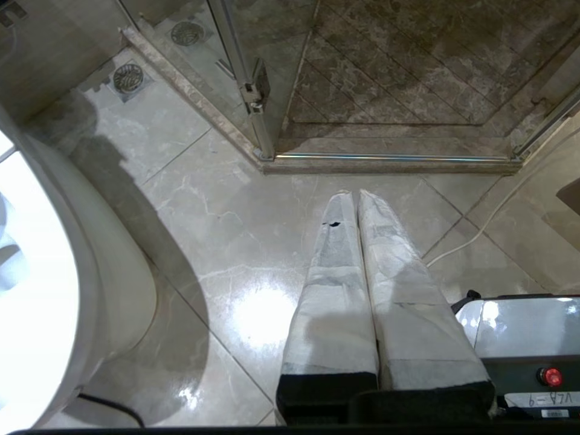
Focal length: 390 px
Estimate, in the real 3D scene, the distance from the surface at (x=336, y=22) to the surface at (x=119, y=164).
Around 0.695 m.
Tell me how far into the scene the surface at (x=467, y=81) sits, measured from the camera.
0.996 m.
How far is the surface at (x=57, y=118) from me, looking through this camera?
That's 1.096 m.
